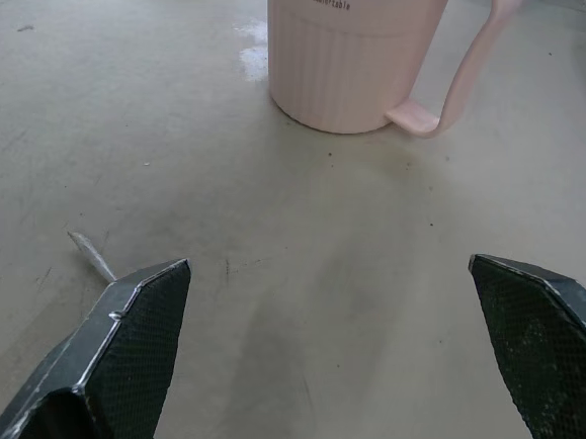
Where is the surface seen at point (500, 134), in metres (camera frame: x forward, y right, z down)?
(0.193, 0.100, -0.041)

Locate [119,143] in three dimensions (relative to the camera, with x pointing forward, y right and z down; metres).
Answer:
(0.178, -0.077, -0.034)

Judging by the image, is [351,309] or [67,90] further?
[67,90]

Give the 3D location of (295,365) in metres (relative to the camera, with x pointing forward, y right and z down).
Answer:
(0.126, 0.001, 0.047)

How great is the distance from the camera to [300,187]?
0.169 metres

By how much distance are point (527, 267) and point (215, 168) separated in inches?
4.93

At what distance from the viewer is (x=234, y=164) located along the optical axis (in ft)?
0.572

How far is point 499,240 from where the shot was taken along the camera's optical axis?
0.158 metres

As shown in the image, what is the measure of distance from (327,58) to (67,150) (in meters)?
0.118

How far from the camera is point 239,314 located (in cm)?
13.5

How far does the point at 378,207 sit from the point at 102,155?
120 millimetres

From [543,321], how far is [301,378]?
74 mm

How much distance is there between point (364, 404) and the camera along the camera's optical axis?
120 millimetres

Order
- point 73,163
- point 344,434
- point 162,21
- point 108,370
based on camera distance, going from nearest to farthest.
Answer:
1. point 108,370
2. point 344,434
3. point 73,163
4. point 162,21

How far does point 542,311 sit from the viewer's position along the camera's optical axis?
7.3cm

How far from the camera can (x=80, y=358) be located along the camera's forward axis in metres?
0.060

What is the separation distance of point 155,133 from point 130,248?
6.1 centimetres

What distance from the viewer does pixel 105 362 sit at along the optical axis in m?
0.061

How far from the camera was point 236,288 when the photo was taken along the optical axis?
0.141 meters

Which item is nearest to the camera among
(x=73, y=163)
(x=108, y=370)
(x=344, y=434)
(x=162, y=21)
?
(x=108, y=370)

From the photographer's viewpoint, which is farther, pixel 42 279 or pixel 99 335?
pixel 42 279

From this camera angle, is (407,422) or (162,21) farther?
(162,21)

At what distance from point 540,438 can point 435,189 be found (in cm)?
11.3
